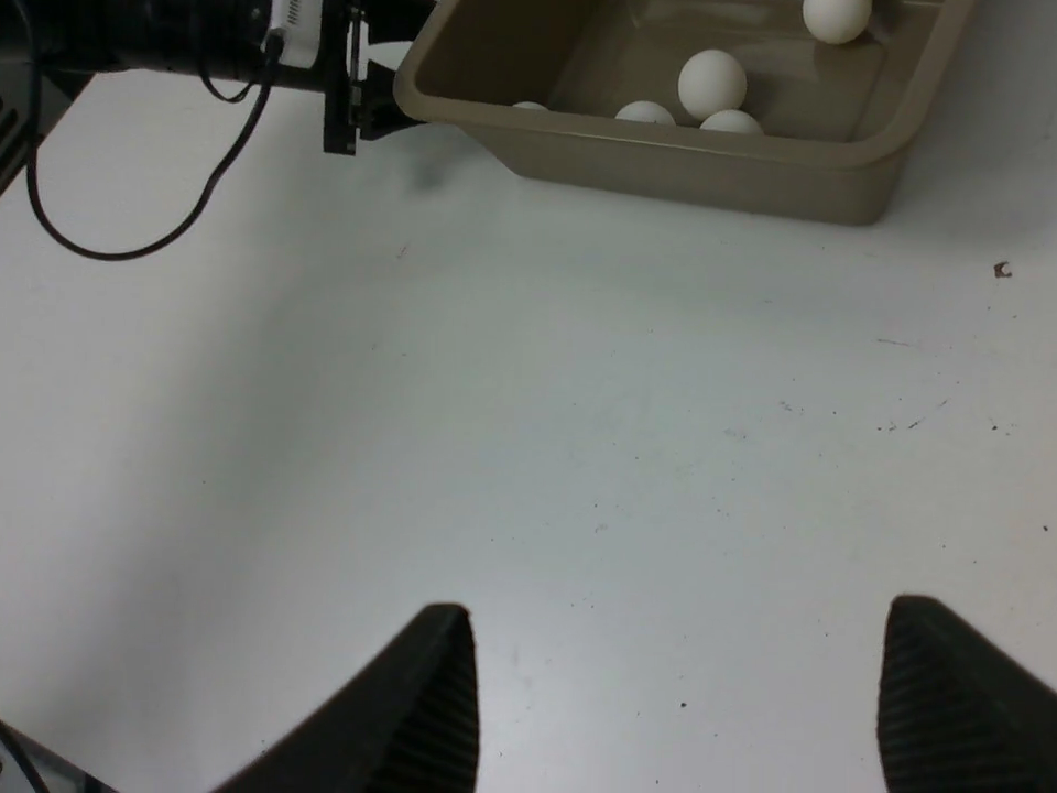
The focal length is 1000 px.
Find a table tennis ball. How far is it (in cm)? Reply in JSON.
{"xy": [710, 78], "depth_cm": 57.1}
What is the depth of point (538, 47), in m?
0.644
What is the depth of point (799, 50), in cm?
61.1
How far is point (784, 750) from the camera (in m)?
0.424
